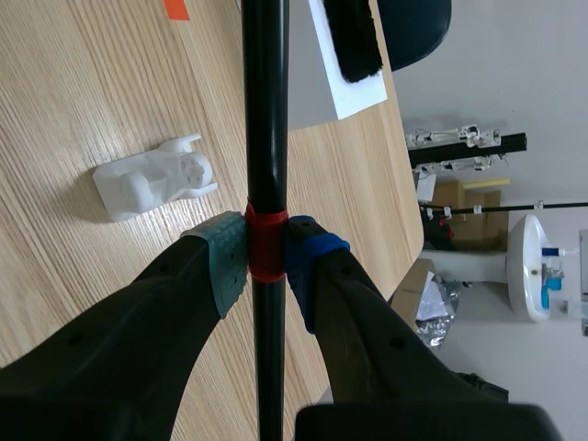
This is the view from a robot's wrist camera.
1. Distance of the rod located at (265, 138) from the lens (feet)?
Around 0.3 feet.
2. Where along the depth axis is point (484, 366), counting from the camera (feet)?
Around 7.3 feet.
3. How far into the scene is point (539, 184), counting from the camera (feet)?
Around 7.2 feet.
4. Distance of the rod located at (265, 138) relative to point (309, 182) (feet)?
Around 1.0 feet.
5. which is deeper point (422, 306) or point (309, 182)
Point (422, 306).
